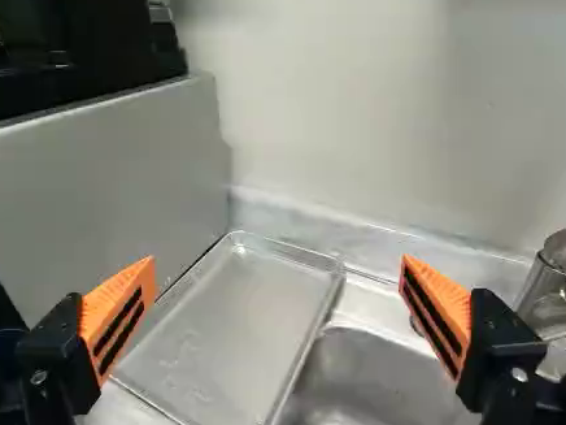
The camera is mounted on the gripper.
point (217, 302) depth: 49.8 centimetres
point (99, 237) depth: 34.4 centimetres
point (220, 217) depth: 57.2 centimetres
point (500, 176) depth: 42.6 centimetres
point (103, 185) depth: 33.0 centimetres
point (75, 212) depth: 31.0 centimetres
point (279, 87) z distance from camera: 49.0 centimetres
